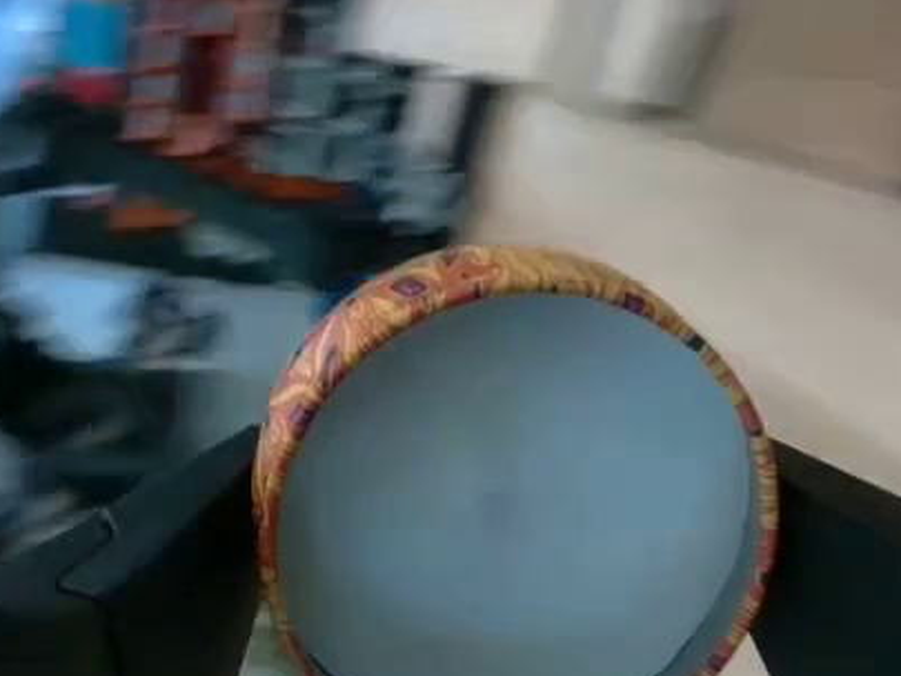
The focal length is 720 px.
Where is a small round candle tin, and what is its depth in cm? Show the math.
Position in the image: (512, 512)
Endpoints: (254, 484), (777, 484)
Span in the image = 777 - 254 = 523 px
Real span ≈ 6.0 cm
Depth = focal length × real span / span in the image = 720 × 6.0 / 523 = 8.3 cm
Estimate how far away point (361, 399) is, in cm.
8.3
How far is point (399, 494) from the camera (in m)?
0.085
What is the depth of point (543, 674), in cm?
8.8
